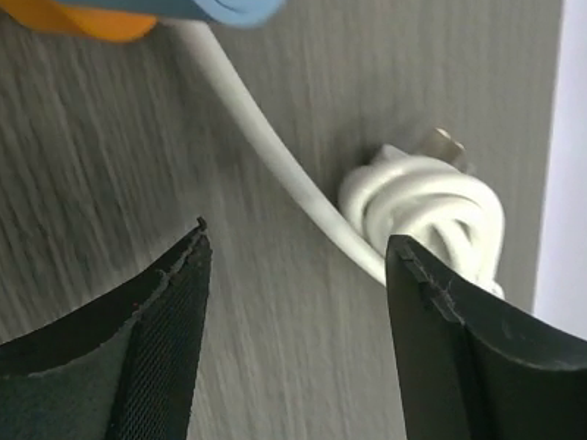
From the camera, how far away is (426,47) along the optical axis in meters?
0.217

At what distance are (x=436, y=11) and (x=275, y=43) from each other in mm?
83

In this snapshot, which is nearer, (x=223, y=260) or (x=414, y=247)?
(x=414, y=247)

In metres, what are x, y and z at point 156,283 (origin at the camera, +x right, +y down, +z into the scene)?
(-0.026, 0.012, 0.112)

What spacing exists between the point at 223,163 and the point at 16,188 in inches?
2.21

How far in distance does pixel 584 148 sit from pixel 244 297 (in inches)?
9.15

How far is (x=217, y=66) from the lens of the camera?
0.149 metres

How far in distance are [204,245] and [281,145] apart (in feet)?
0.125

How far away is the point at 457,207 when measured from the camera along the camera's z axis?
17.4 cm

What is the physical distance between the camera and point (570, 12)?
292 millimetres

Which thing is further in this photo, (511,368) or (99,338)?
(99,338)

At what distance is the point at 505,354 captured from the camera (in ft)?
0.245

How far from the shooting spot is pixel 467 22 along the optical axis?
0.231 m

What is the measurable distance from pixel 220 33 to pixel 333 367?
0.140m

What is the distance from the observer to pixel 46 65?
0.405 feet

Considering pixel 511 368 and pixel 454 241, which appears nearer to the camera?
pixel 511 368

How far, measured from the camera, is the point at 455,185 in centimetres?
17.3

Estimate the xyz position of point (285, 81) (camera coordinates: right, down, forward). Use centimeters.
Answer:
(-0.2, -4.2, 17.2)

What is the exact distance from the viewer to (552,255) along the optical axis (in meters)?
0.361

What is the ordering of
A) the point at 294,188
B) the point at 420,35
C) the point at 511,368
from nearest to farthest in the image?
the point at 511,368 → the point at 294,188 → the point at 420,35

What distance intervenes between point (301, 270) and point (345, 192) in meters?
0.033

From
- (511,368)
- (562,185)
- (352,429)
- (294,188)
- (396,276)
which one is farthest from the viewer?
(562,185)

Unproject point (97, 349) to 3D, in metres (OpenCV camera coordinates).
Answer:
(-0.027, 0.018, 0.080)
